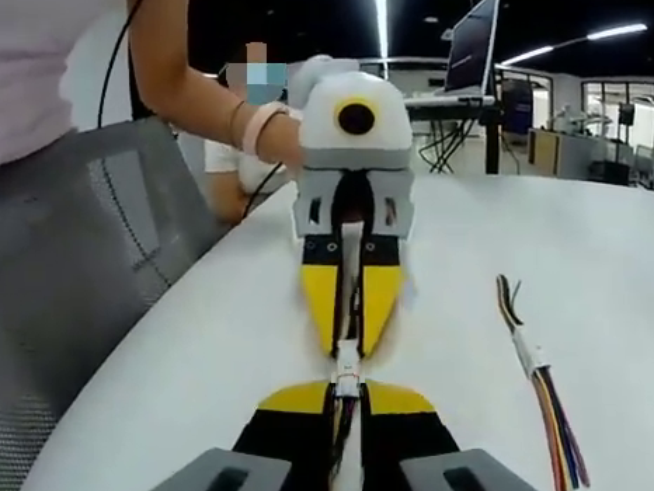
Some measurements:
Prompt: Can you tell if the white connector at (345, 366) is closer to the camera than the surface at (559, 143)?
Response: Yes

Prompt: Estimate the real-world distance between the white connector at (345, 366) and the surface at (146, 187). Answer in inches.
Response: 9.6

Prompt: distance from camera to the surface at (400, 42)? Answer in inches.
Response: 168.4

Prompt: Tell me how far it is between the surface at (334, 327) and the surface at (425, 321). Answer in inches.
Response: 2.4

